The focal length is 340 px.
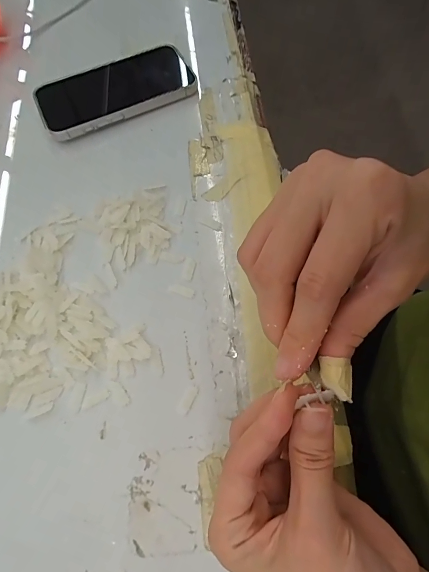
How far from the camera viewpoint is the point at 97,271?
0.859ft

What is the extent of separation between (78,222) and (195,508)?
0.731ft

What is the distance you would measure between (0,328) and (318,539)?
23.4cm

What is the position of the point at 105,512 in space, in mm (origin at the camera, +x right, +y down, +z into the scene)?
(-65, 135, 201)

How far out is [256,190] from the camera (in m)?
0.278

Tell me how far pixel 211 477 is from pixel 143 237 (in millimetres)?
177

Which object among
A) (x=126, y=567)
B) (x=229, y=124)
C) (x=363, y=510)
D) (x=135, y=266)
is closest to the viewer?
(x=363, y=510)

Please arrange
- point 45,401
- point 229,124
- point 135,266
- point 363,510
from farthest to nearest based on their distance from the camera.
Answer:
1. point 229,124
2. point 135,266
3. point 45,401
4. point 363,510

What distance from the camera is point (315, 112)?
47.91 inches

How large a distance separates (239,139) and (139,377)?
8.72 inches

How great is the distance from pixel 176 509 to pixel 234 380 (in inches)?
3.24

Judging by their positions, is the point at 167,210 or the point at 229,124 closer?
the point at 167,210

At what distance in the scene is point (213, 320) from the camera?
24.4cm

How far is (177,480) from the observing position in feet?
0.675

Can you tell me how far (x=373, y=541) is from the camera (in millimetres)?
148

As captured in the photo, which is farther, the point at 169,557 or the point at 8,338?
the point at 8,338

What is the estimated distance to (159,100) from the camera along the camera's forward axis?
316mm

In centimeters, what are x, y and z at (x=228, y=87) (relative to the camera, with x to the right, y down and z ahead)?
(1.4, -19.7, 33.4)

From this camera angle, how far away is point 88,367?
0.229 metres

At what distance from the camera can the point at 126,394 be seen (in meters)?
0.226

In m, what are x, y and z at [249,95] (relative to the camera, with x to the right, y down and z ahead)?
(0.034, -0.186, 0.328)

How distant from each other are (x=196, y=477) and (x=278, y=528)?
0.077m

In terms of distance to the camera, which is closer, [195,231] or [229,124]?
[195,231]
